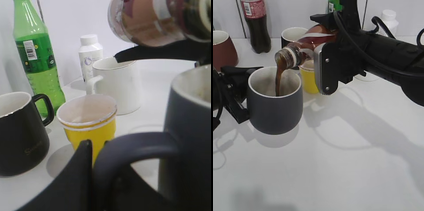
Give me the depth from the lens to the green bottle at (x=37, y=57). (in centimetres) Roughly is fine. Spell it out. thirty-eight centimetres
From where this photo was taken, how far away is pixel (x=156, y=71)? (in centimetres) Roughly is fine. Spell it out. fifty-seven centimetres
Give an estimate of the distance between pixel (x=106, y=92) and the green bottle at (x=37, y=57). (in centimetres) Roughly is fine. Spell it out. fourteen centimetres
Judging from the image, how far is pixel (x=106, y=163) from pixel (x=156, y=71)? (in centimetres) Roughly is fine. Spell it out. fifty-two centimetres
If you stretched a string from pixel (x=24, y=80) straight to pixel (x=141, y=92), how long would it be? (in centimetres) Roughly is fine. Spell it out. twenty-six centimetres
